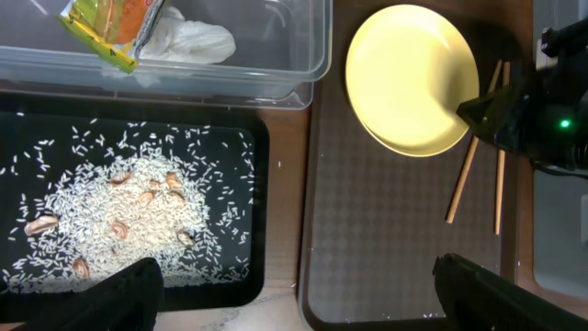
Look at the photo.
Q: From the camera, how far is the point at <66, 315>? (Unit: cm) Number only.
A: 6.3
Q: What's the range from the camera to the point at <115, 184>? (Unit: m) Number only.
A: 0.294
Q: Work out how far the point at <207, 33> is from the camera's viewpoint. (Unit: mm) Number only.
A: 295
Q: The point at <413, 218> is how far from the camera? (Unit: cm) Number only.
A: 37.5
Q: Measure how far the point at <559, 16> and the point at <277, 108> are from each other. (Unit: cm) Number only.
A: 41.4
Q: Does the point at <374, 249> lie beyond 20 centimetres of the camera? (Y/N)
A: Y.
